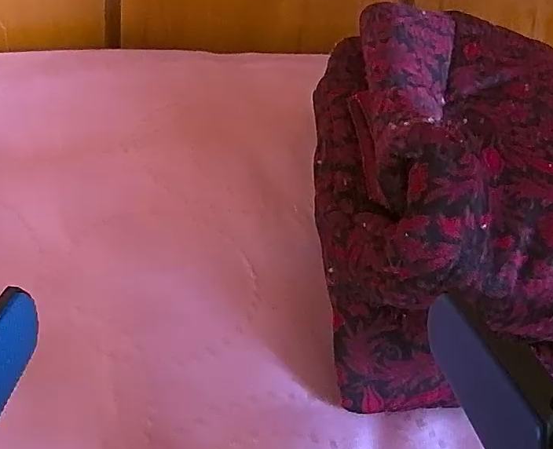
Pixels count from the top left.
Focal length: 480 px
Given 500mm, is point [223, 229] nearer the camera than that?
yes
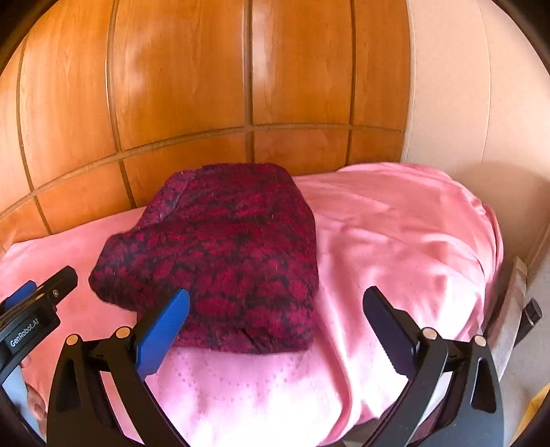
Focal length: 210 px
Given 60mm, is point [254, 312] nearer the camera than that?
no
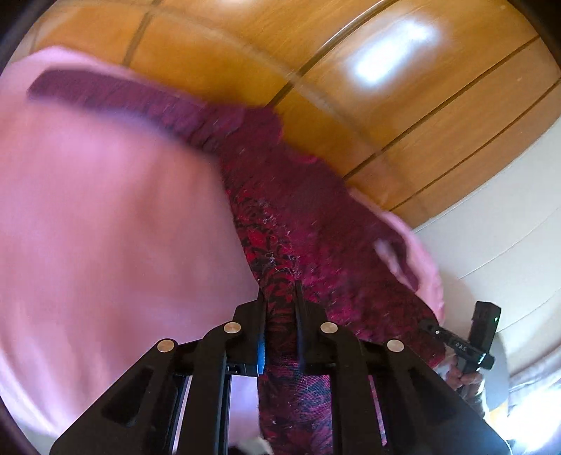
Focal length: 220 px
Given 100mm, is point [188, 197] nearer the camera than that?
no
